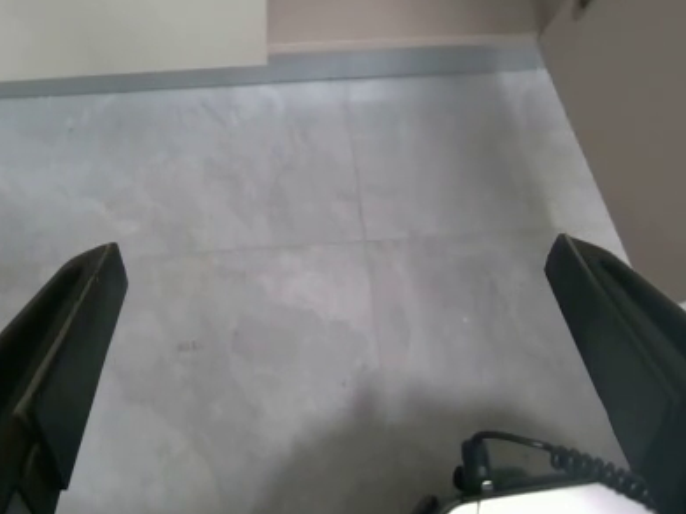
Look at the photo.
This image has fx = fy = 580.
In camera coordinates, point (141,376) has a depth of 0.706 m.
In camera coordinates, point (672,216) has a depth of 0.648 m.
In camera coordinates, point (325,330) has a depth of 0.758 m.
